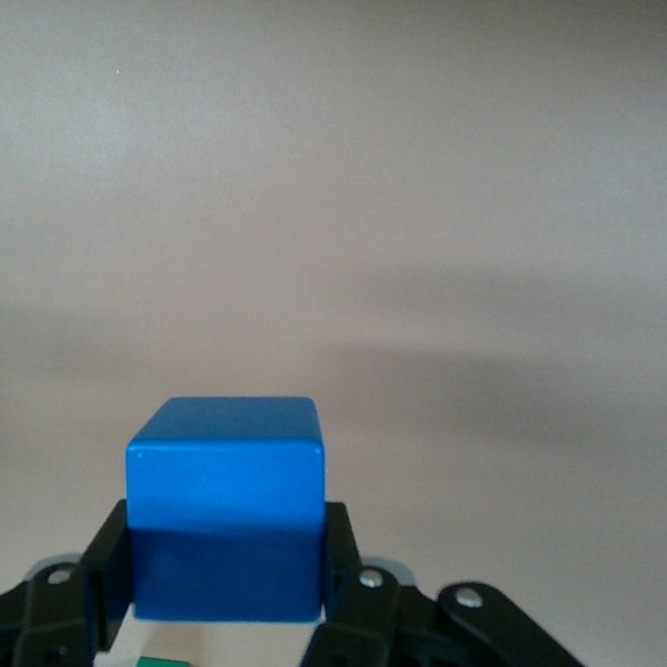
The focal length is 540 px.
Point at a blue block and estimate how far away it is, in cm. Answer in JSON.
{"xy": [225, 516], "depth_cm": 13.8}
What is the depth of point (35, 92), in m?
0.383
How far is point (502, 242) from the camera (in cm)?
38.0
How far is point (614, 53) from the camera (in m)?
0.345
